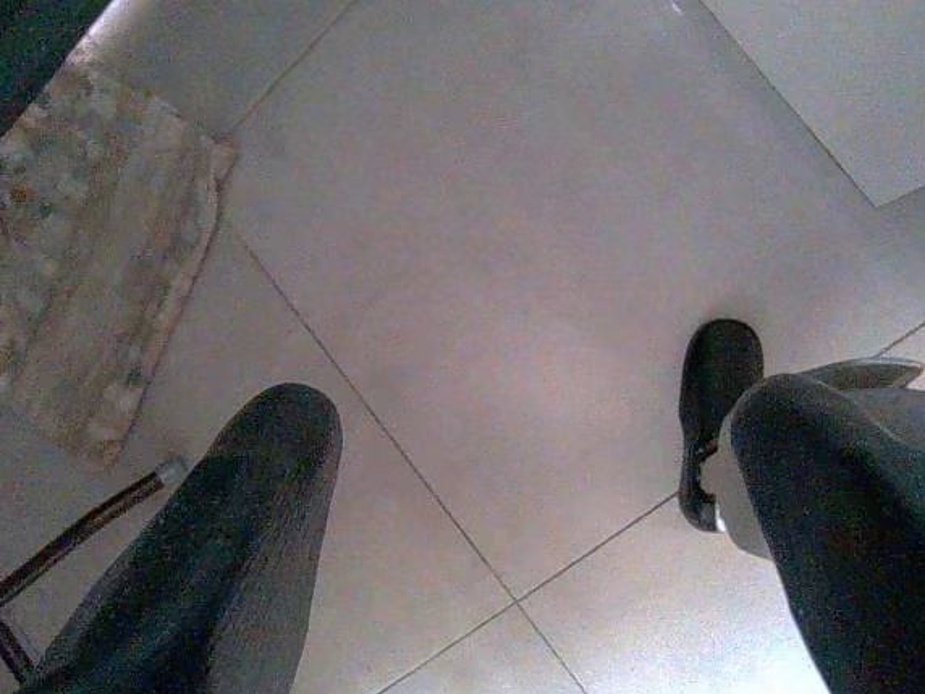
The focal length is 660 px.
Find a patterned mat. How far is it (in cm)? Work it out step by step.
Pixel: (88, 259)
Edge pixels: (10, 403), (140, 91)
Span in pixels = sqrt((140 - 10)^2 + (403 - 91)^2) = 338 px
Actual span ≈ 34.3 cm
Distance = focal length * actual span / span in pixels = 660 * 34.3 / 338 = 67.0 cm
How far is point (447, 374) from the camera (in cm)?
62.3
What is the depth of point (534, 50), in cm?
58.1
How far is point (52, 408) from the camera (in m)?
0.671
